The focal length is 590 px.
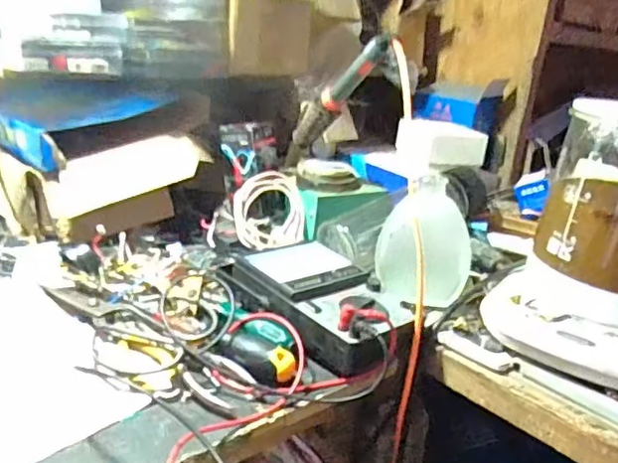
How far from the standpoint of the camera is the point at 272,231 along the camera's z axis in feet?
2.369

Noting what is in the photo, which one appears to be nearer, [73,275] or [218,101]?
[73,275]

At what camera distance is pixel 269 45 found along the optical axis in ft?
2.409

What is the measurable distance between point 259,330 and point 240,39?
37.9 centimetres

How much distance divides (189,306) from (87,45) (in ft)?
1.008

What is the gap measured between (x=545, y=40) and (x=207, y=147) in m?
0.614

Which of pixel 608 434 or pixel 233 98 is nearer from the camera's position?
pixel 608 434

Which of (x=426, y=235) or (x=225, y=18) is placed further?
(x=225, y=18)

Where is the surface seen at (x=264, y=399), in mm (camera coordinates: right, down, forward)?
(-35, 135, 470)

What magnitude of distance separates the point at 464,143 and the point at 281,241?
27.9 cm

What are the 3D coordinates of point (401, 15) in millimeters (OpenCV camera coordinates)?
(162, -378, 1025)

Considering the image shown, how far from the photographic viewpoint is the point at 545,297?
55.8cm

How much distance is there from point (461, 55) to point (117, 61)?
0.678 metres

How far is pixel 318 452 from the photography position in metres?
0.533

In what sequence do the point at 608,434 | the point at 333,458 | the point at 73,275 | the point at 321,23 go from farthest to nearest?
the point at 321,23 > the point at 73,275 > the point at 333,458 > the point at 608,434

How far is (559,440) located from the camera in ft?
1.536

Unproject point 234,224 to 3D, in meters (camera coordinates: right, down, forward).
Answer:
(-0.089, -0.009, 0.705)

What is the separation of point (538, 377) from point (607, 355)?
0.190 feet

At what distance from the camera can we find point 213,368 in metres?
0.487

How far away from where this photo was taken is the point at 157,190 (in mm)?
699

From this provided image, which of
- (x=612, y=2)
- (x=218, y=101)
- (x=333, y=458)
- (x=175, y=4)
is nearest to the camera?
(x=333, y=458)

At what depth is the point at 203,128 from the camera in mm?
776

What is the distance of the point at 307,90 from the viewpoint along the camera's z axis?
80.5cm
